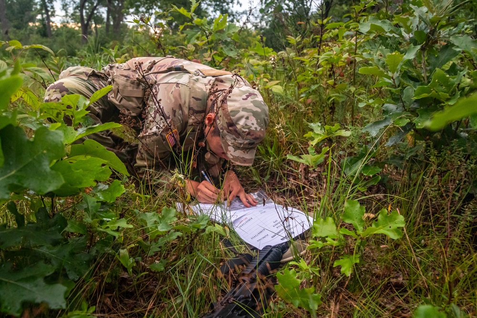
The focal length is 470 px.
Q1. How long is the white paper near (258, 220)?
A1. About 1.0 ft, I think.

